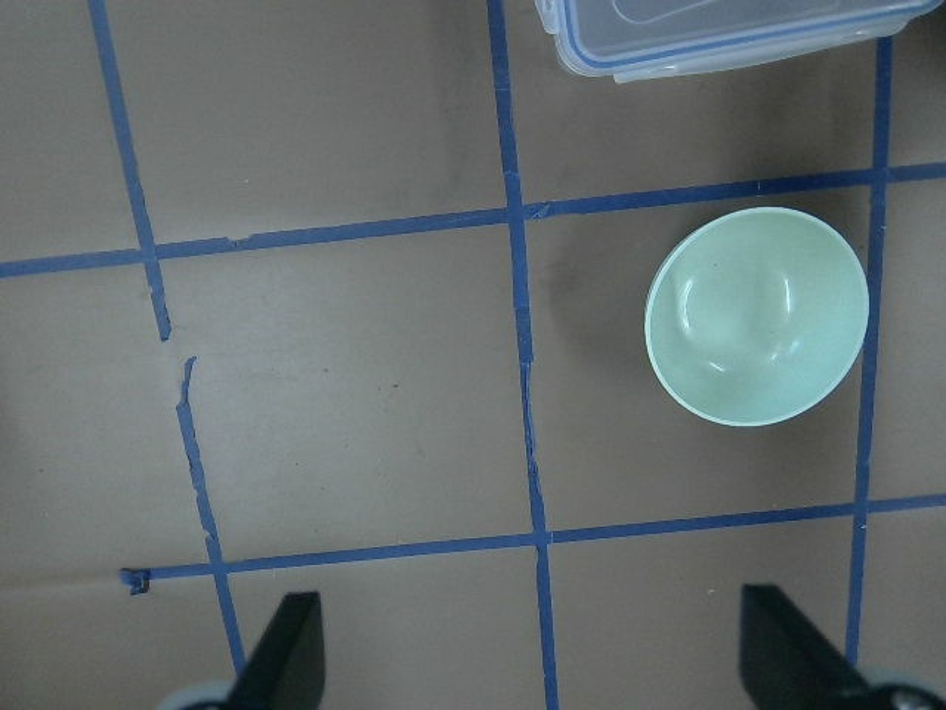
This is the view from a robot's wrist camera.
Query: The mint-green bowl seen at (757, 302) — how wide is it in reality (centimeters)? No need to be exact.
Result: 13 centimeters
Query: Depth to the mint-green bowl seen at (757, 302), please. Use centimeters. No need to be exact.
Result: 46 centimeters
